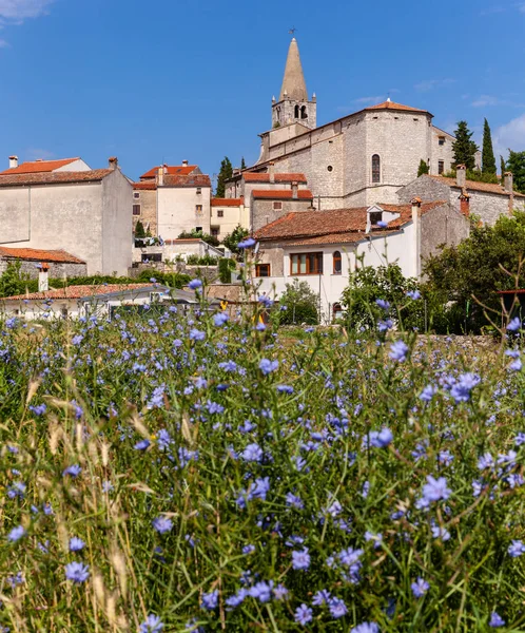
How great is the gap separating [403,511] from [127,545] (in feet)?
3.14

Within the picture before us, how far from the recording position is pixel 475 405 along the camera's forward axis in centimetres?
209

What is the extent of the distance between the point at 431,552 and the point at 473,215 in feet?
144

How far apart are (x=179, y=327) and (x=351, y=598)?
10.5ft

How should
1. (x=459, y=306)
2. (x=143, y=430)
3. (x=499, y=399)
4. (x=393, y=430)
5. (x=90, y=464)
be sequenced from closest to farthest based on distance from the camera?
(x=143, y=430)
(x=90, y=464)
(x=393, y=430)
(x=499, y=399)
(x=459, y=306)

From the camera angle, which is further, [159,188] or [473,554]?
[159,188]

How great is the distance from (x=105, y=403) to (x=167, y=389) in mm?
704

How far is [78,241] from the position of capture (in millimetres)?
46000

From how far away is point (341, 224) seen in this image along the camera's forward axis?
40.2 metres

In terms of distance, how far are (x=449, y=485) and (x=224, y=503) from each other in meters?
0.71

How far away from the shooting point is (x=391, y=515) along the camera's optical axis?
2.04 metres

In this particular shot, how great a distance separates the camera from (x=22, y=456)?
2.01 m

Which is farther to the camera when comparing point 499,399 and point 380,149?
point 380,149

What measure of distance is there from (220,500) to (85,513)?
0.40 m

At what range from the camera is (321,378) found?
9.76ft

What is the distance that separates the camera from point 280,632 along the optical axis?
182 centimetres

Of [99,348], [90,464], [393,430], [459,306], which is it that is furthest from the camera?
[459,306]

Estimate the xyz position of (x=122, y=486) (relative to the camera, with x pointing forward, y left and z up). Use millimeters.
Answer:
(2070, 413, -503)

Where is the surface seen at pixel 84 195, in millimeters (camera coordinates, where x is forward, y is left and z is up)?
(46000, 11664, 7926)

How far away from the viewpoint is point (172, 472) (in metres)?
2.23

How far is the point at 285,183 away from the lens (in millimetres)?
70750

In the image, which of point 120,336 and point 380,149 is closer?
point 120,336

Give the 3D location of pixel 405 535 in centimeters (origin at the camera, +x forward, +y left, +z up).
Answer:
(192, -39, -60)
